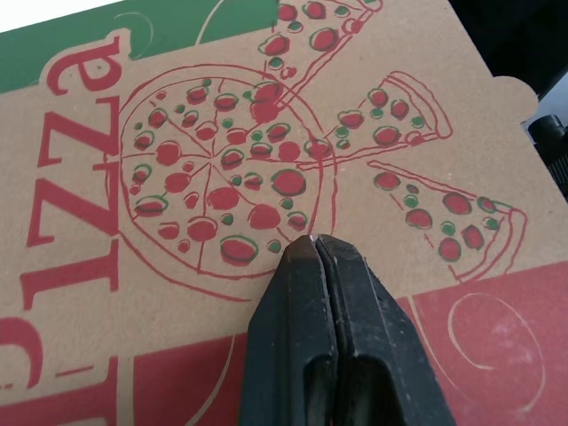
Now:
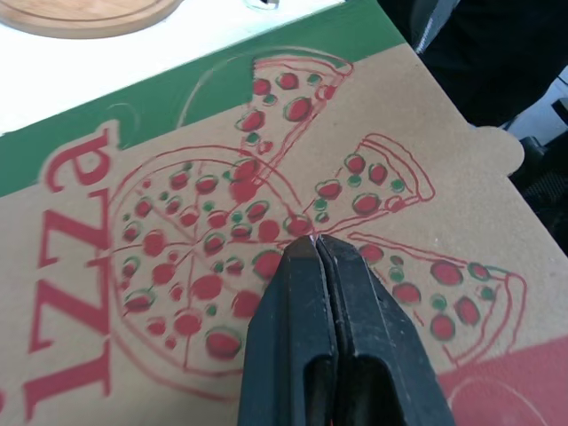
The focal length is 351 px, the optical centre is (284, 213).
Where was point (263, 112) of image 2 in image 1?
[287, 38]
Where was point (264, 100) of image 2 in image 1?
[290, 27]
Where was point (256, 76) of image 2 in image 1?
[282, 2]
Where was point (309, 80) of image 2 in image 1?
[337, 11]
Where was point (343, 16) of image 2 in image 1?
out of view
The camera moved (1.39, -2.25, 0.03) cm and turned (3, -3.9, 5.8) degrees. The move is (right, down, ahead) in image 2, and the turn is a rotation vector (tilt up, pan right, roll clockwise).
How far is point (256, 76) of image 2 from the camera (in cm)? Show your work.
Same point in image 1: (282, 2)
Lens distortion: small
Corrected for the turn = (282, 2) rotated by (-3, 3.9, -5.8) degrees = (286, 26)
Parallax in y = 26 - 76 = -50 px
Pixels from centre = 26 - 213 = -187 px
Depth = (focal length * move down - pixels from centre * move ahead) / parallax = (351 * (-2.25) - (-187) * 0.03) / (-50) = (-789.75 - (-5.61)) / (-50) = -784.14 / (-50) = 15.7 cm
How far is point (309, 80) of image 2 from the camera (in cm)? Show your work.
Same point in image 1: (337, 11)
Lens distortion: small
Corrected for the turn = (337, 11) rotated by (-3, 3.9, -5.8) degrees = (340, 27)
Parallax in y = 27 - 80 = -53 px
Pixels from centre = 27 - 213 = -186 px
Depth = (focal length * move down - pixels from centre * move ahead) / parallax = (351 * (-2.25) - (-186) * 0.03) / (-53) = (-789.75 - (-5.58)) / (-53) = -784.17 / (-53) = 14.8 cm
